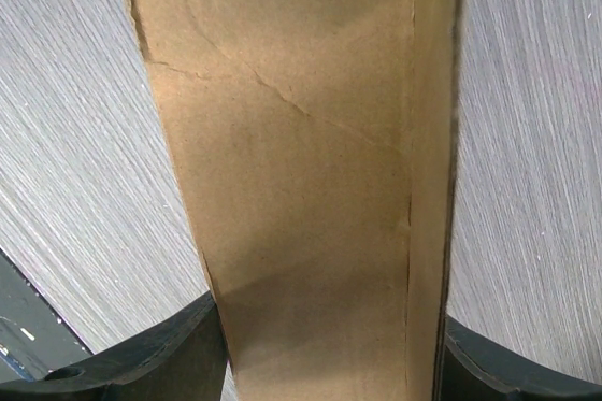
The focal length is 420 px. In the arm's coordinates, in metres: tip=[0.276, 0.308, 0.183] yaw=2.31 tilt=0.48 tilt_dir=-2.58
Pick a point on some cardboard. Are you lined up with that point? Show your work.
Cardboard: pixel (292, 94)
Where the gripper would land: (318, 297)
Gap right in the image ≈ -0.008 m
Gap up in the image ≈ 0.070 m
Image right, in the arm's axes = (cos(yaw), sin(yaw)) = (cos(2.31), sin(2.31)) = (-0.674, 0.739)
Image up, in the arm's axes = (-sin(yaw), cos(yaw)) = (-0.739, -0.674)
Move = gap right * image right + gap up * image up = -0.008 * (-0.674, 0.739) + 0.070 * (-0.739, -0.674) = (-0.046, -0.053) m
Goal = tip + move = (0.276, 0.308) + (-0.046, -0.053) = (0.230, 0.255) m
Length of the move = sqrt((-0.046)^2 + (-0.053)^2) = 0.070 m
Lined up (within 0.02 m)? 0.070 >= 0.02, so no
